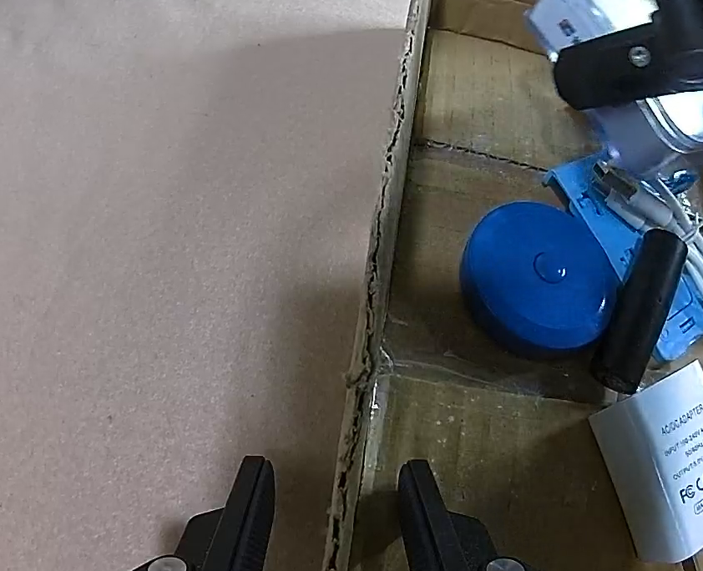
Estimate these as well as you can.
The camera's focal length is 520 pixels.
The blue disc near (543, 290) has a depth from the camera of 14 cm.
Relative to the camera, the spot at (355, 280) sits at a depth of 16 cm.
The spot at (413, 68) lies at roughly 12 cm from the camera.
